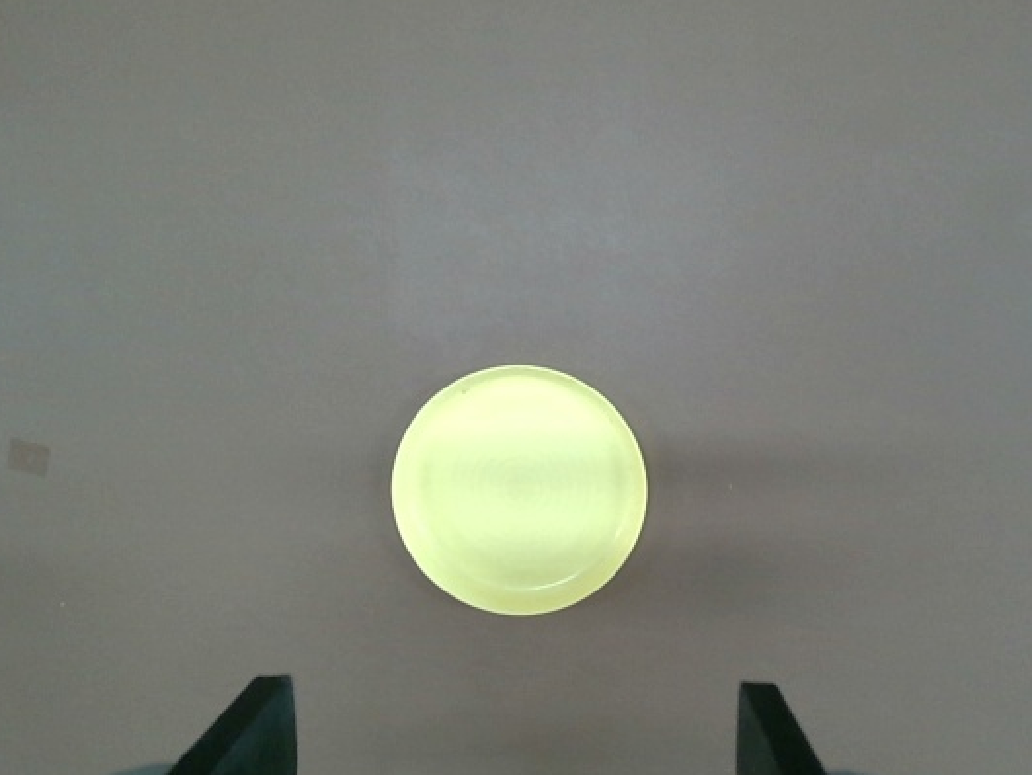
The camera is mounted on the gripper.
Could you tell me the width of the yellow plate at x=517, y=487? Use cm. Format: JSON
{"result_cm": 18.5}
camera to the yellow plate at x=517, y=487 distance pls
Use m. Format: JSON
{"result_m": 0.563}
